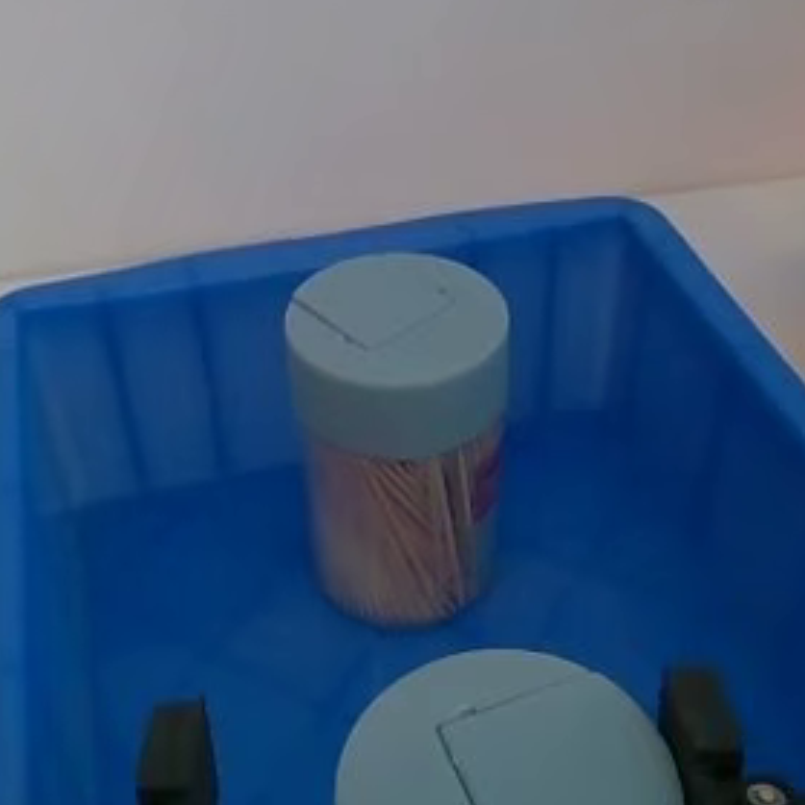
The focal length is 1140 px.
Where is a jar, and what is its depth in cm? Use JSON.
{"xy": [399, 336], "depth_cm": 23.4}
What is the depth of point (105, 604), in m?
0.280
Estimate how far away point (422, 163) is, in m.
0.412
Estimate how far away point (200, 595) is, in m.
0.284
